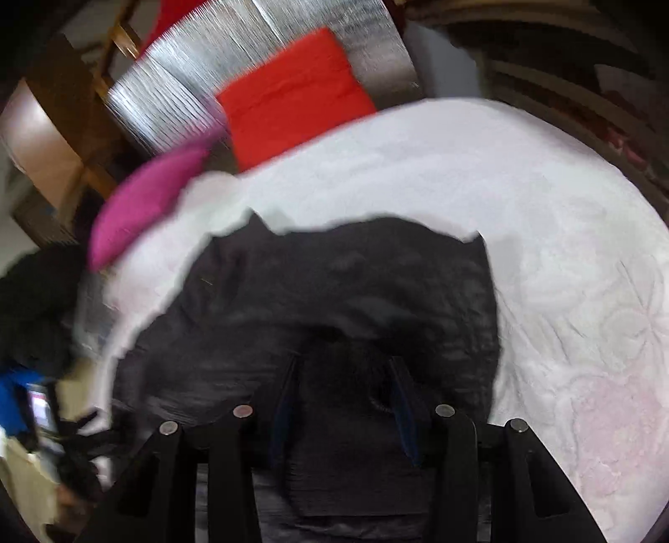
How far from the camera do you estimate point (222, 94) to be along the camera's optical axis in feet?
1.81

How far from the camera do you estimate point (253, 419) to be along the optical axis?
74 mm

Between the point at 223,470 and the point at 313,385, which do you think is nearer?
the point at 223,470

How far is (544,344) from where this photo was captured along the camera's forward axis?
122mm

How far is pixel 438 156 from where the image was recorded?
26.5cm

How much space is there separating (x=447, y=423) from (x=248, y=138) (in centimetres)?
70.4

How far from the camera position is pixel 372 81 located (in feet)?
1.84

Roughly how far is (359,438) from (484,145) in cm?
33.6

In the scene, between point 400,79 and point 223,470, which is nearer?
point 223,470

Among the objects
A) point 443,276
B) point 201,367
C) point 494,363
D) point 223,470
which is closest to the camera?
point 223,470

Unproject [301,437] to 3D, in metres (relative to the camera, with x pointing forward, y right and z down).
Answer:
(0.119, -0.019, 0.076)

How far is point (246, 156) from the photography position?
0.56 meters

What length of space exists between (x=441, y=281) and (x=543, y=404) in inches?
4.07

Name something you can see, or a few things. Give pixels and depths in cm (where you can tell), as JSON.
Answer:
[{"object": "jacket", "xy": [334, 292]}, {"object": "cover", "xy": [543, 208], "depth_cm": 16.8}, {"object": "red cushion", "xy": [292, 100], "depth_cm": 49.4}, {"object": "magenta cushion", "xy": [141, 200], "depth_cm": 41.5}]

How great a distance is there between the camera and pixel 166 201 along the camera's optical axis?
442mm

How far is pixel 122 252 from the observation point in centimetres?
51.2

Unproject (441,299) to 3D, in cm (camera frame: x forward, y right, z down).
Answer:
(14.6, 6.2, 0.3)

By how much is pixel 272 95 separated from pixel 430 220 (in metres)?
0.59
